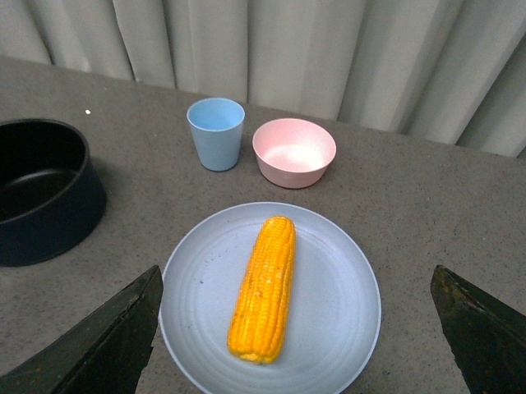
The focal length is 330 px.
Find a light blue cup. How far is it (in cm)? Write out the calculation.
Pixel: (216, 118)
Edges: (211, 98), (230, 167)
Size in pixels = √((230 − 211)² + (167 − 98)²) = 72 px
Physical size ≈ 10.3 cm
Distance from the camera = focal length × physical size / size in pixels = 330 × 10.3 / 72 = 47.2 cm
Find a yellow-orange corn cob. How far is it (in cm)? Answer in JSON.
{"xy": [256, 332], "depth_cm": 28.3}
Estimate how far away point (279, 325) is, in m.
0.295
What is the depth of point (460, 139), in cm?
61.6
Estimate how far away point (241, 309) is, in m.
0.300
